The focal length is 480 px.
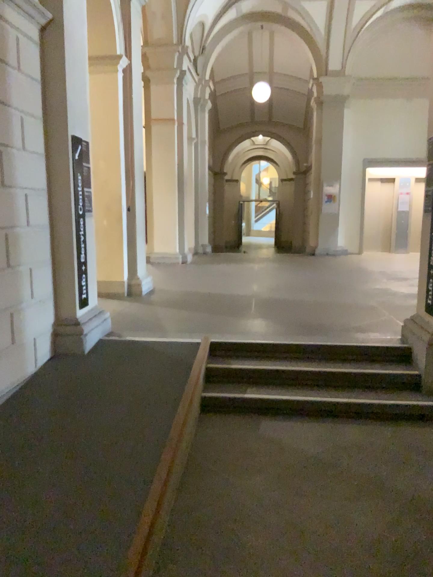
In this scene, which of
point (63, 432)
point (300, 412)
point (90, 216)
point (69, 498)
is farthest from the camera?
point (90, 216)

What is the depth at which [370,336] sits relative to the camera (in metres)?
4.57

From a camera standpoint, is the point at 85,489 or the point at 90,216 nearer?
the point at 85,489

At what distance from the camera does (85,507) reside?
2277mm

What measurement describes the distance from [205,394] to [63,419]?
1.32m

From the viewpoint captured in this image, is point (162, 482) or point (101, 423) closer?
point (162, 482)

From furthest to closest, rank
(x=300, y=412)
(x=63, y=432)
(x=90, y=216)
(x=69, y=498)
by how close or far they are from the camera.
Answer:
(x=90, y=216) → (x=300, y=412) → (x=63, y=432) → (x=69, y=498)

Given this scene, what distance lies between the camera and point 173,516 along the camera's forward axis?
8.31ft

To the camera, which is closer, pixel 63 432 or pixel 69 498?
pixel 69 498

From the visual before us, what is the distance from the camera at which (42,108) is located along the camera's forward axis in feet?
12.9

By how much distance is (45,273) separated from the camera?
3969mm

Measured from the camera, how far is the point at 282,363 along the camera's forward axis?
432cm

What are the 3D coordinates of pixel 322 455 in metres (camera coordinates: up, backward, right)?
(-1.14, -3.16, 0.70)

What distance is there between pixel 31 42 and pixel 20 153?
916 millimetres

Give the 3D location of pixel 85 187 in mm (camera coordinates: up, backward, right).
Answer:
(856, -4340, -1168)

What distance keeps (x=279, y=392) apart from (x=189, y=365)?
79 cm

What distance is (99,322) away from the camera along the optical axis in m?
4.40

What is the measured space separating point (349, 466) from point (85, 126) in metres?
3.46

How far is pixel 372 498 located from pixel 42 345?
8.83ft

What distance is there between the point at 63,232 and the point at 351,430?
285 cm

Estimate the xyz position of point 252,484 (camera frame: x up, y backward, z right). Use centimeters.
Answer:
(-119, -283, 22)

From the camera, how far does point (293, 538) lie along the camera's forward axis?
7.75 ft

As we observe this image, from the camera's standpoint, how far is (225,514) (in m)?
2.56
